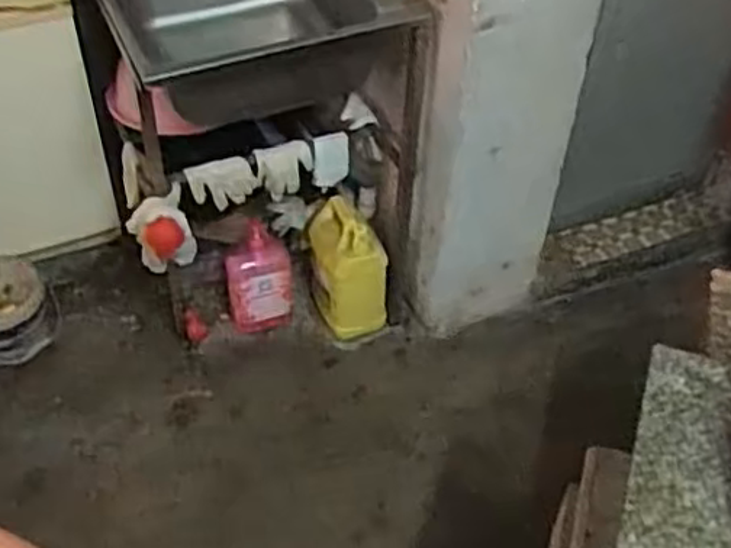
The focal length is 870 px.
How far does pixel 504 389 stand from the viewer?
6.278ft

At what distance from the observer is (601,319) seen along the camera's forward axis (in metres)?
2.06

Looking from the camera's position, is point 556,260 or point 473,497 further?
point 556,260

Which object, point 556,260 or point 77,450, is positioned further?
point 556,260

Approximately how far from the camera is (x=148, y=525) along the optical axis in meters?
1.79

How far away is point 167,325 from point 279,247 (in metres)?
0.31

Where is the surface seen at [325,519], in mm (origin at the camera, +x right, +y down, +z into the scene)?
(-81, 496, 1755)

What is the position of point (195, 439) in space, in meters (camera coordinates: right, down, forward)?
(-0.367, 0.357, 1.865)

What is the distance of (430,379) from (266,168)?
0.59 metres

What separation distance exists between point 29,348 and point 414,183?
95.5 cm

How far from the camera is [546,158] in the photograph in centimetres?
179.3

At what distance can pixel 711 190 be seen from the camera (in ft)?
7.43

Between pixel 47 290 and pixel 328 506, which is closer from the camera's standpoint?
pixel 328 506

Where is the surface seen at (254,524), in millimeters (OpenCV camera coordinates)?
(-226, 509, 1766)

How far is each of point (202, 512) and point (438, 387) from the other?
22.46 inches

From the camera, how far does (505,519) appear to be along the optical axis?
67.16 inches

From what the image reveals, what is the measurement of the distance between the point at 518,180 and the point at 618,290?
50.9 centimetres

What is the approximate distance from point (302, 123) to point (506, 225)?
50.2 centimetres

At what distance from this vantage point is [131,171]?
1803 millimetres

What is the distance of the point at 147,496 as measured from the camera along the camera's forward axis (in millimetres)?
1829

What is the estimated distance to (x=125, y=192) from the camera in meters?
1.86
